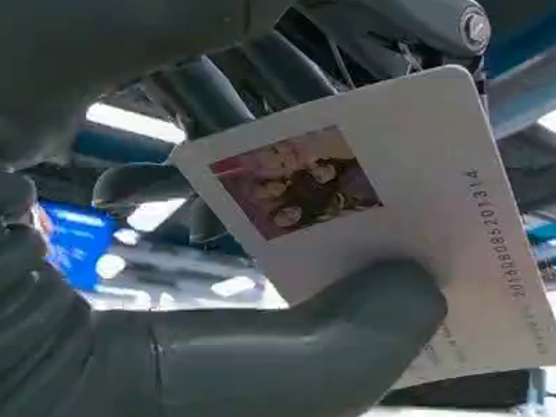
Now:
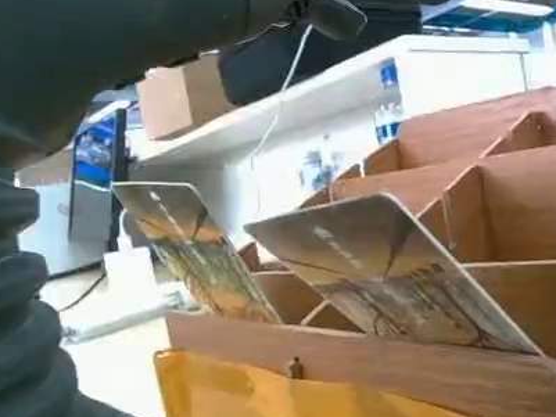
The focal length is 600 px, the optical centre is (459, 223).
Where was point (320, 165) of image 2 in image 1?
out of view
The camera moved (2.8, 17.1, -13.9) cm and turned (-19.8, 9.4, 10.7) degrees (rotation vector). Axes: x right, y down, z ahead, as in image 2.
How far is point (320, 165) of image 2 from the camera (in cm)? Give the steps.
Match in image 1: out of view, so can't triangulate
Estimated depth ≈ 98.3 cm
